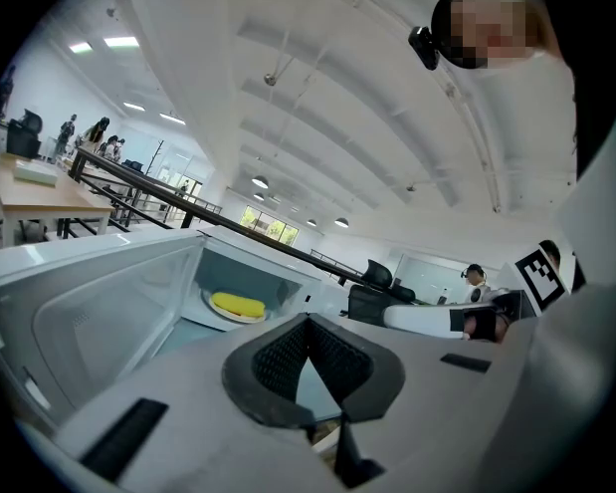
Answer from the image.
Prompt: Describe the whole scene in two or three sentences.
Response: A wide-angle view looks past a gripper towards an open white appliance with a yellow item on a dish inside. Behind it is a large white room with a dark railing, ceiling lights and windows. Several people and some desks can be seen in the background.

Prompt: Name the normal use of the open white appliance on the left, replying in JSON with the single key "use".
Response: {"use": "heating food"}

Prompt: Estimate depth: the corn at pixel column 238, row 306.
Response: 0.40 m.

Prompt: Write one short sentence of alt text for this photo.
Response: A gripper with dark, textured fingers is in front of an open white appliance in a bright, high-ceilinged room.

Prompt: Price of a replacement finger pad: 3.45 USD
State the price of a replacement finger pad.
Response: A replacement finger pad costs 3.45 USD.

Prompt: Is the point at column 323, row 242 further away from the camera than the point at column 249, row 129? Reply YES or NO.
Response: YES

